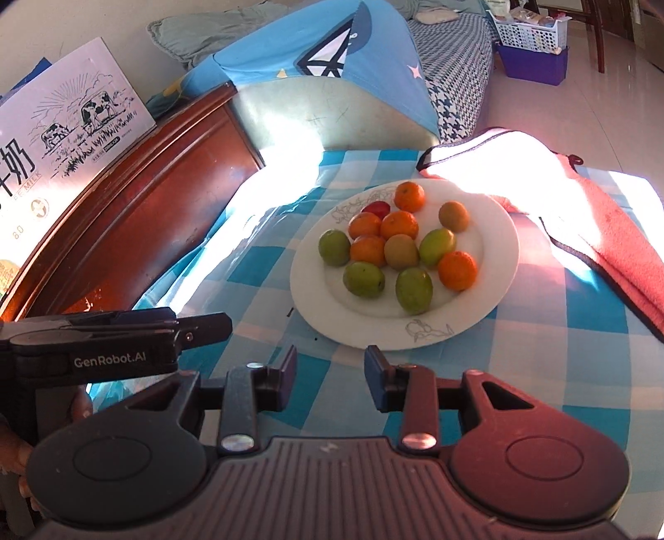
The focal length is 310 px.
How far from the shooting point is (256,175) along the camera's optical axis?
505 millimetres

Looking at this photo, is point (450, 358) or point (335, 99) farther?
point (335, 99)

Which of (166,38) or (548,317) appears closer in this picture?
(548,317)

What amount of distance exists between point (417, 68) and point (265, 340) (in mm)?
372

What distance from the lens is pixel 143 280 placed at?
0.376 metres

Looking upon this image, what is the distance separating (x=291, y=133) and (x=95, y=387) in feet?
1.596

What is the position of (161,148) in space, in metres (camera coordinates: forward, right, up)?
(0.352, -0.227, 0.178)

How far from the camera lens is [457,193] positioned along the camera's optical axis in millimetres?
279

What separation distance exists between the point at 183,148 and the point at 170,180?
55mm

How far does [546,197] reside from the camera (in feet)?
0.718

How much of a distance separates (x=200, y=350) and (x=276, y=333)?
0.091 metres

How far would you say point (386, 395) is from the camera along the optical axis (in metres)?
0.092

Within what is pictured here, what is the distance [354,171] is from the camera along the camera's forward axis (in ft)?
1.331

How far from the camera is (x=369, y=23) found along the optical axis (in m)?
0.274

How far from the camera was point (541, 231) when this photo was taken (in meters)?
0.224

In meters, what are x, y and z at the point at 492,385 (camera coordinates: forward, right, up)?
(0.077, 0.048, -0.031)

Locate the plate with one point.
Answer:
(493, 299)

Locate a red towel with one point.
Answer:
(613, 216)

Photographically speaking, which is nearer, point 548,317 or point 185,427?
point 185,427

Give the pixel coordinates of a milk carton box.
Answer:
[70,121]
